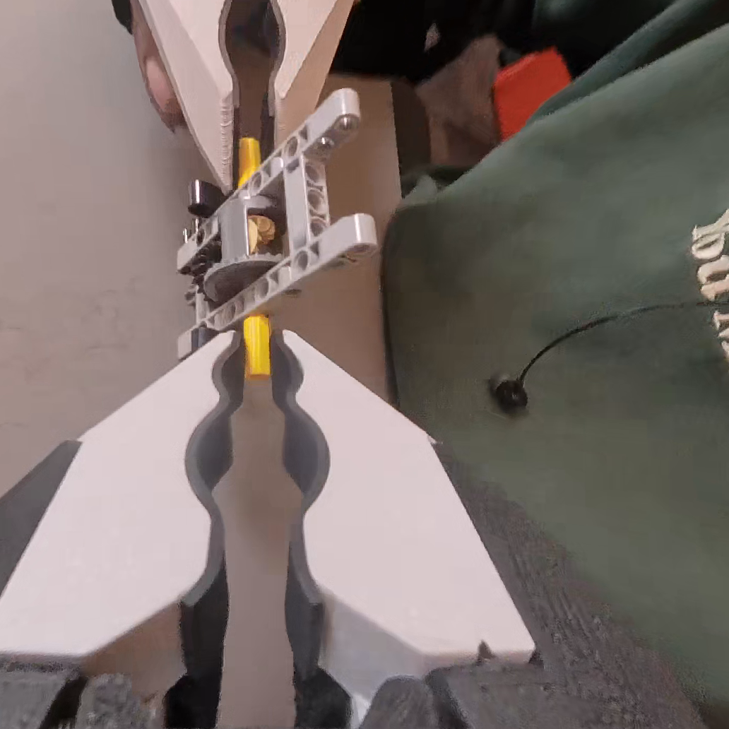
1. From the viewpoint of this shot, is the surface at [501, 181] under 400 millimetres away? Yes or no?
Yes.
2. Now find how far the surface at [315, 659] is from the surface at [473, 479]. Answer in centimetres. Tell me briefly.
distance from the surface at [473, 479] to the surface at [315, 659] is roughly 3.6 centimetres
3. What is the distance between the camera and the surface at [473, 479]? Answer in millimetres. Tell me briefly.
The depth of the surface at [473, 479] is 92 millimetres.
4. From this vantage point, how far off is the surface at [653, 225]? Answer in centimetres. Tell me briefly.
The range from the camera to the surface at [653, 225] is 28.5 centimetres.
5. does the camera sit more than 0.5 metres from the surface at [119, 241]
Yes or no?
No.
